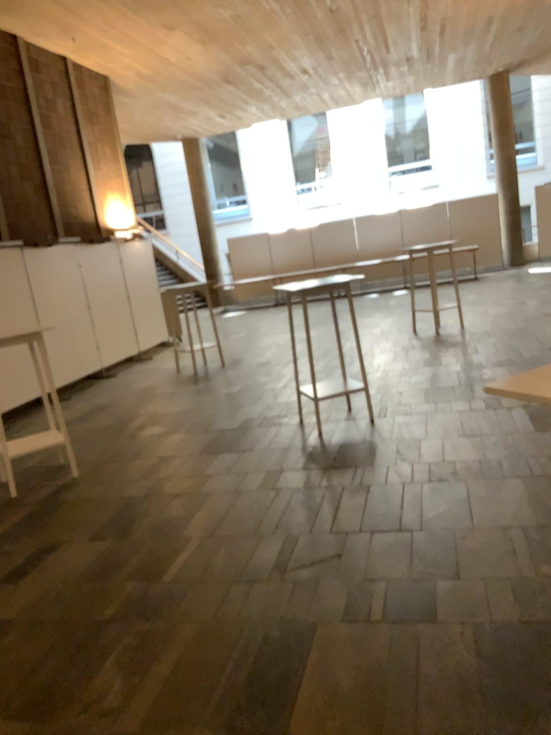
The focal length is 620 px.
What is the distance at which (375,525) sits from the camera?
330cm

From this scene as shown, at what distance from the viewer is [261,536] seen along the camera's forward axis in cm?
336

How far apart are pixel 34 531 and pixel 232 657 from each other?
6.65 feet

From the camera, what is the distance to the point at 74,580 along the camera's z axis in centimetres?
320

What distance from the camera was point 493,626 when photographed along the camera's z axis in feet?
7.68

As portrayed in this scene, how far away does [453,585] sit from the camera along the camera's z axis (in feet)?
8.64

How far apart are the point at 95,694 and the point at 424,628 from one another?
1.27m

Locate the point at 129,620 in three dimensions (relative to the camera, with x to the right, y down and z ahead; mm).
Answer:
(-647, 1163, 2756)

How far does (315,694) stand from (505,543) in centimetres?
127

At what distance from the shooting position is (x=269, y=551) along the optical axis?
318 cm

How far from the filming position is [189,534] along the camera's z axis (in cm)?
352

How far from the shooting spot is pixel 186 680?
230 centimetres

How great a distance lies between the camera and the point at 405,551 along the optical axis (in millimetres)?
2982

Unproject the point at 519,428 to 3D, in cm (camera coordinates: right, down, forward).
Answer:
(175, 49, 439)

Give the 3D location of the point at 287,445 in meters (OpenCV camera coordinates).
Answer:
(0.10, 0.66, 4.78)

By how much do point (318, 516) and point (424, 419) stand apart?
65.2 inches
